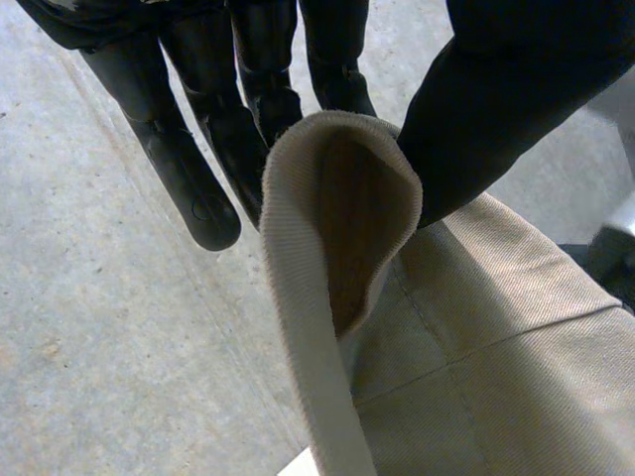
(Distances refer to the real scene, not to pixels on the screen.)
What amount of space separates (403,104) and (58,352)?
3.068 feet

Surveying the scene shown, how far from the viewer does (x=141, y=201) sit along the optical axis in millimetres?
714

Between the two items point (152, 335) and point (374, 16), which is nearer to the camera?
point (152, 335)

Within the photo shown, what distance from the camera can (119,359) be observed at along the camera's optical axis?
65.5cm

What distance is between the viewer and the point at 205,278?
73.8 cm

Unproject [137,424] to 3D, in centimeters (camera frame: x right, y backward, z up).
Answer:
(-30.4, -64.8, -30.8)

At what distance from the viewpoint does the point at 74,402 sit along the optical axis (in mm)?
618

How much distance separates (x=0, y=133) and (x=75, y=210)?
0.556 feet

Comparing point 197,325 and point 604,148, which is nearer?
point 197,325

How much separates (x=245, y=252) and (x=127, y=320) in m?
0.24

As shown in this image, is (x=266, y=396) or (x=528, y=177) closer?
(x=266, y=396)

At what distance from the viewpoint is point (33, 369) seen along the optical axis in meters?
0.60

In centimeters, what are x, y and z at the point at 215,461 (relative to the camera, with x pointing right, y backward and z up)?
(-18.3, -68.7, -39.2)

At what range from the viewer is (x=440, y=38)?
1.13 meters

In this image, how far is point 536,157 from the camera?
4.009 feet

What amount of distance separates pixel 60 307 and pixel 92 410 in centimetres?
17.5

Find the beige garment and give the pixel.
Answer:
(337, 228)

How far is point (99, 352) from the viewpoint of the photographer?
644mm
